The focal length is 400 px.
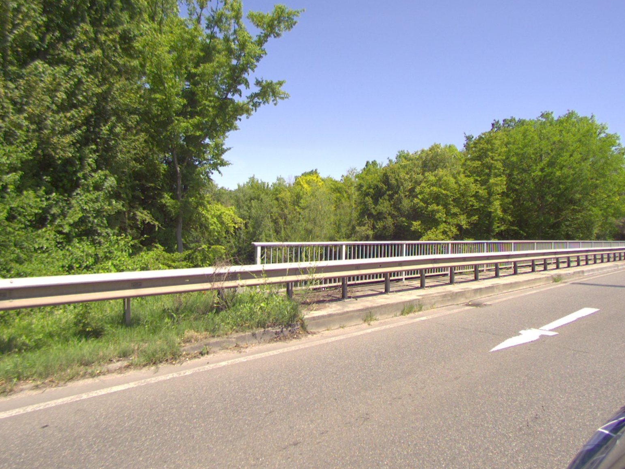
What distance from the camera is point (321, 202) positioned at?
50.3 metres

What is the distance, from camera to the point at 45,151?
24.7 feet

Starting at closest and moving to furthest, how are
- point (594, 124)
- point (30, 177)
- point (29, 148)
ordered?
point (29, 148), point (30, 177), point (594, 124)

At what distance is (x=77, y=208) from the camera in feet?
24.4

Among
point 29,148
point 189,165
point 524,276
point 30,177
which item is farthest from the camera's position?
point 189,165

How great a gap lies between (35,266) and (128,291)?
3.19 m

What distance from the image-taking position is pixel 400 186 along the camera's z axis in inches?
1850

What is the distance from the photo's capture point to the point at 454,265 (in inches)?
395

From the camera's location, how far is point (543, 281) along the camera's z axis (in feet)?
41.2

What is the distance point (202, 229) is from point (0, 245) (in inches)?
503

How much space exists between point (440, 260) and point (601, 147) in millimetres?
41841

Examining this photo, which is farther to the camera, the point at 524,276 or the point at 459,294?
the point at 524,276

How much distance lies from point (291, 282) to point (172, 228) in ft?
41.2

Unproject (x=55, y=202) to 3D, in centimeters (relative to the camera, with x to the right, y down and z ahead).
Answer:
(-533, -63, 805)

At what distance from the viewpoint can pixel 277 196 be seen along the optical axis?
73.2 m

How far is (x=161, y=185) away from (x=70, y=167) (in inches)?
293

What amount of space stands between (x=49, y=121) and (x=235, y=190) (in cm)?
6568

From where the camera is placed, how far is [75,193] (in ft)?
26.9

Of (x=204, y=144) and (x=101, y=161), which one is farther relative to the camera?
(x=204, y=144)

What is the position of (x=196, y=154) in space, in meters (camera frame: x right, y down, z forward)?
(-4.66, -3.09, 15.86)

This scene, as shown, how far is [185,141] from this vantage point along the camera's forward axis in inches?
572

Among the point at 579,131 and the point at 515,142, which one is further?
the point at 515,142

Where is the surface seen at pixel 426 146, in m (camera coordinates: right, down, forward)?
(14.79, -11.00, 53.57)
